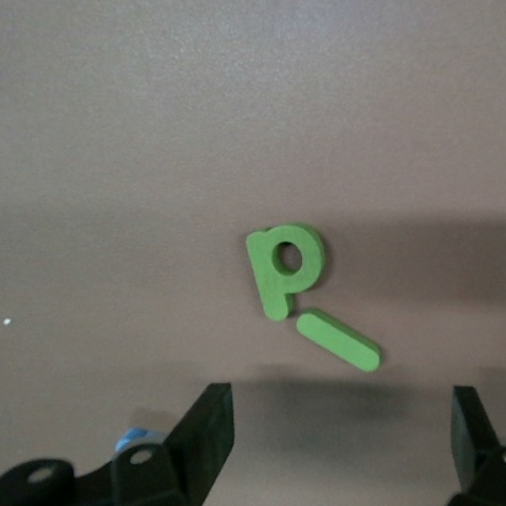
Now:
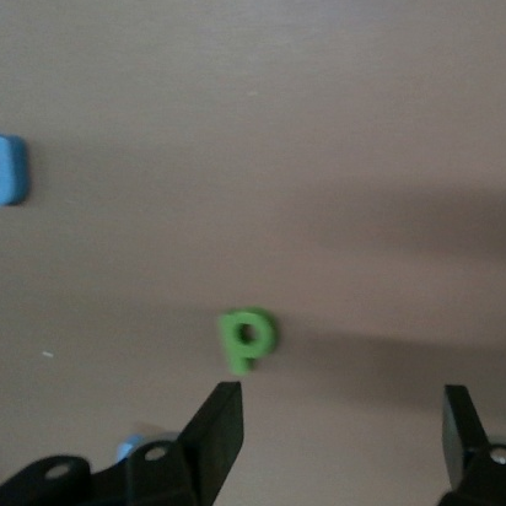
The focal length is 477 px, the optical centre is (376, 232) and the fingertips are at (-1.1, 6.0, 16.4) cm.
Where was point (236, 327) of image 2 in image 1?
[273, 248]
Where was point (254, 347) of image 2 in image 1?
[296, 277]
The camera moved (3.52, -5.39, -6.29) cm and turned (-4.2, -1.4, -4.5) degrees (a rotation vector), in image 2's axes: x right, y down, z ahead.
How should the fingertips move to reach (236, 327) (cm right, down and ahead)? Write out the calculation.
Match in image 1: (273, 248)
Lens distortion: small
Without the rotation = (273, 248) rotated by (4.2, 1.4, 4.5) degrees = (285, 205)
Disparity in y = 205 − 327 = -122 px
Pixels from centre = 205 − 232 = -27 px
Depth = (focal length × move down − pixels from centre × move ahead) / disparity = (477 × (-5.39) − (-27) × (-6.29)) / (-122) = (-2571.03 − 169.83) / (-122) = -2740.86 / (-122) = 22.5 cm
Right of the camera = (x − centre x) × depth / focal length = (236 − 376) × 22.5 / 477 = -6.6 cm
Down from the camera = (y − centre y) × depth / focal length = (327 − 232) × 22.5 / 477 = 4.5 cm
Offset = (right, down, depth) − fingertips = (-6.6, 4.5, 22.5) − (-1.1, 6.0, 16.4) = (-5.5, -1.5, 6.1) cm
Between the fingers? no
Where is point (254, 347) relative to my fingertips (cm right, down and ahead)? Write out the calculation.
Match in image 1: (296, 277)
Lens distortion: small
Without the rotation = (296, 277) rotated by (4.2, 1.4, 4.5) degrees = (306, 236)
Disparity in y = 236 − 347 = -111 px
Pixels from centre = 236 − 232 = 4 px
Depth = (focal length × move down − pixels from centre × move ahead) / disparity = (477 × (-5.39) − 4 × (-6.29)) / (-111) = (-2571.03 − (-25.16)) / (-111) = -2545.87 / (-111) = 22.9 cm
Right of the camera = (x − centre x) × depth / focal length = (254 − 376) × 22.9 / 477 = -5.9 cm
Down from the camera = (y − centre y) × depth / focal length = (347 − 232) × 22.9 / 477 = 5.5 cm
Offset = (right, down, depth) − fingertips = (-5.9, 5.5, 22.9) − (-1.1, 6.0, 16.4) = (-4.8, -0.5, 6.5) cm
Between the fingers? no
